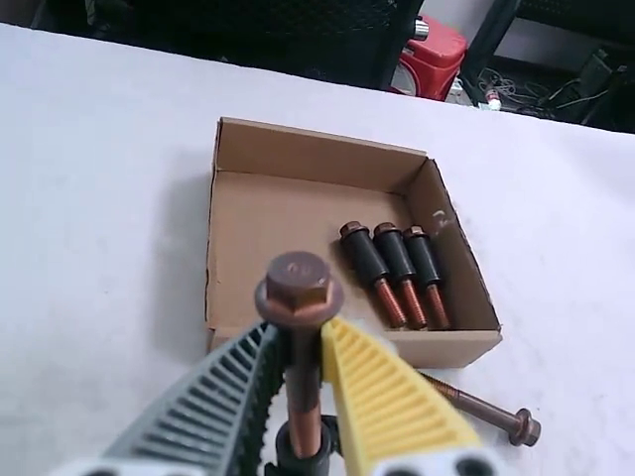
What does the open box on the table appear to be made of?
It appears to be made of cardboard.
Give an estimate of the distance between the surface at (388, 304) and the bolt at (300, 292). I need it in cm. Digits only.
17.3
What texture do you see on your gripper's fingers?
The fingers have a row of parallel ridges across them.
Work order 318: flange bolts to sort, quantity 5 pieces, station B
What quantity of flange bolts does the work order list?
The work order lists 5 pieces.
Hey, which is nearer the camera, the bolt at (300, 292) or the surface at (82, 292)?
bolt at (300, 292)
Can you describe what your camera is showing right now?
My gripper, with one dark and one yellow finger, is holding a copper-colored bolt upright over a white table, where an open brown box holds three bolts with black sleeves and another bolt lies beside it.
